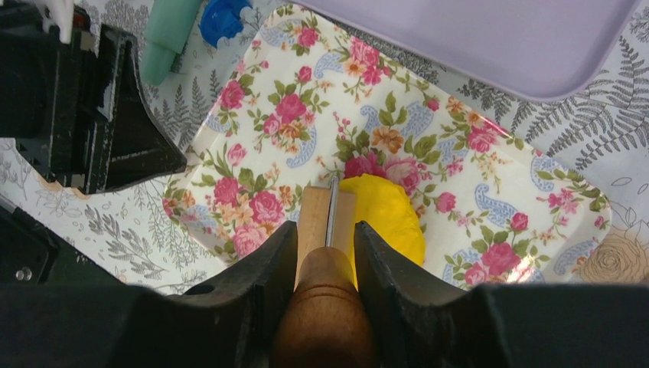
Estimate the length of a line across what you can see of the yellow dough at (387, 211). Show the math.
Actual size ~ 7.3 cm
Opposite edges: (341, 181), (422, 234)
Size in the image = sqrt((422 - 341)**2 + (234 - 181)**2) = 97 px
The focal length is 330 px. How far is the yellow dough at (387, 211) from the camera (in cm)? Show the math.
Distance = focal length * actual size / size in the image = 330 * 7.3 / 97 = 24.8 cm
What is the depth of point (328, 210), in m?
0.223
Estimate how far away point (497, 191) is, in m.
0.247
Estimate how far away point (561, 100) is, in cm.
23.8
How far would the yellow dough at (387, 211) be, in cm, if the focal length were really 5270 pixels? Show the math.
Distance = focal length * actual size / size in the image = 5270 * 7.3 / 97 = 396.6 cm
